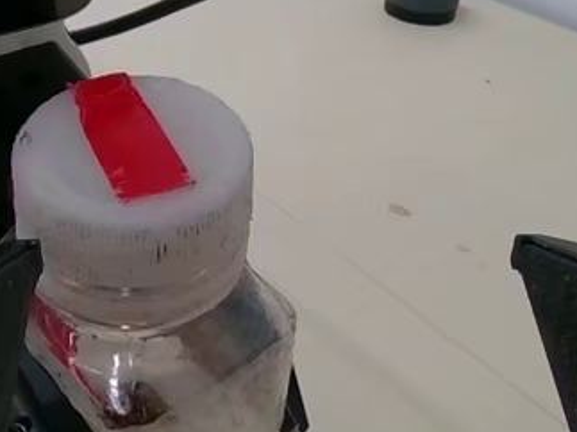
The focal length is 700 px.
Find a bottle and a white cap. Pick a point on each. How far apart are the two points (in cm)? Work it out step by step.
Bottle: at (165, 338), depth ≈ 12.3 cm
White cap: at (172, 247), depth ≈ 11.1 cm
Difference across the image ≈ 1.7 cm
Depth difference = 12.3 − 11.1 = 1.2 cm
Straight-line distance = √(difference across the image² + depth difference²) = √(1.7² + 1.2²) = 2.1 cm
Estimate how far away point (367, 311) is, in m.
0.333
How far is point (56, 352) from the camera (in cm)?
12.8
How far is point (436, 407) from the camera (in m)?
0.291
